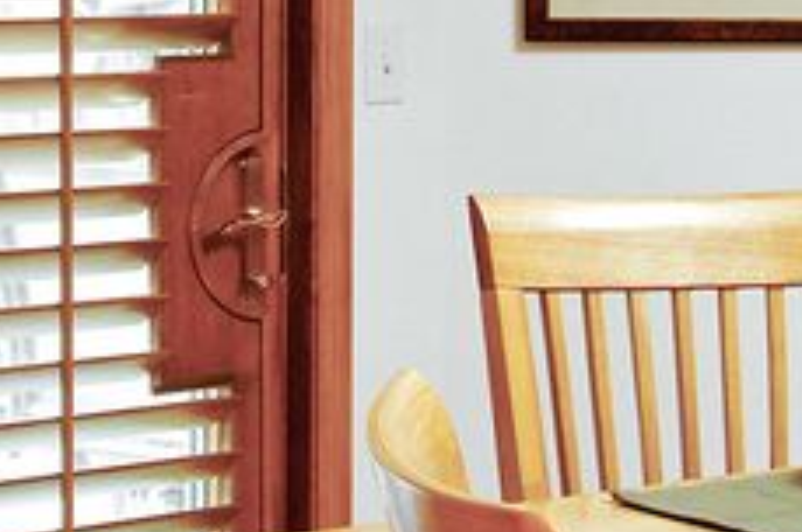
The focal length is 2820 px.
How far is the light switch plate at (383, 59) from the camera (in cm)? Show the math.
Endpoints: (383, 22), (383, 107)
Real size ≈ 11.8 cm
Size in pixels = 107 − 22 = 85 px
Depth = focal length × real size / size in pixels = 2820 × 11.8 / 85 = 391.5 cm
